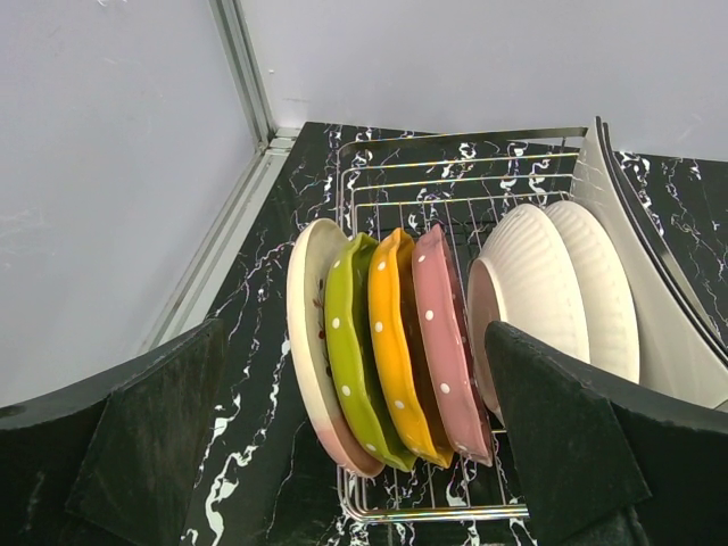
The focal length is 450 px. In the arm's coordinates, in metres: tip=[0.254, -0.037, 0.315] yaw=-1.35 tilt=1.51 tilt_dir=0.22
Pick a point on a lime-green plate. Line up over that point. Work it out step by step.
Lime-green plate: pixel (345, 302)
Going straight down, the gripper lands at: (386, 505)
Offset right in the image ~ -0.019 m
Offset up in the image ~ 0.090 m
Image right, in the arm's axes = (cos(yaw), sin(yaw)) = (cos(-1.35), sin(-1.35)) = (0.219, -0.976)
Image up, in the arm's axes = (-sin(yaw), cos(yaw)) = (0.976, 0.219)
Move = offset right * image right + offset up * image up = -0.019 * (0.219, -0.976) + 0.090 * (0.976, 0.219) = (0.084, 0.038) m
Target = tip + move = (0.254, -0.037) + (0.084, 0.038) = (0.338, 0.001) m
Distance to move = sqrt(0.084**2 + 0.038**2) = 0.092 m
Lined up already (within 0.02 m)? 0.092 >= 0.02, so no
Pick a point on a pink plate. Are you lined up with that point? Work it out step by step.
Pink plate: pixel (440, 307)
Going straight down, the gripper lands at: (386, 505)
Offset right in the image ~ 0.043 m
Offset up in the image ~ 0.084 m
Image right, in the arm's axes = (cos(yaw), sin(yaw)) = (cos(-1.35), sin(-1.35)) = (0.219, -0.976)
Image up, in the arm's axes = (-sin(yaw), cos(yaw)) = (0.976, 0.219)
Move = offset right * image right + offset up * image up = 0.043 * (0.219, -0.976) + 0.084 * (0.976, 0.219) = (0.091, -0.024) m
Target = tip + move = (0.254, -0.037) + (0.091, -0.024) = (0.345, -0.061) m
Distance to move = sqrt(0.091**2 + (-0.024)**2) = 0.094 m
Lined up (within 0.02 m)? 0.094 >= 0.02, so no
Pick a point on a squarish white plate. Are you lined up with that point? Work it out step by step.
Squarish white plate: pixel (597, 266)
Going straight down, the gripper lands at: (386, 505)
Offset right in the image ~ 0.142 m
Offset up in the image ~ 0.098 m
Image right, in the arm's axes = (cos(yaw), sin(yaw)) = (cos(-1.35), sin(-1.35)) = (0.219, -0.976)
Image up, in the arm's axes = (-sin(yaw), cos(yaw)) = (0.976, 0.219)
Move = offset right * image right + offset up * image up = 0.142 * (0.219, -0.976) + 0.098 * (0.976, 0.219) = (0.127, -0.117) m
Target = tip + move = (0.254, -0.037) + (0.127, -0.117) = (0.381, -0.154) m
Distance to move = sqrt(0.127**2 + (-0.117)**2) = 0.173 m
Lined up (within 0.02 m)? 0.173 >= 0.02, so no
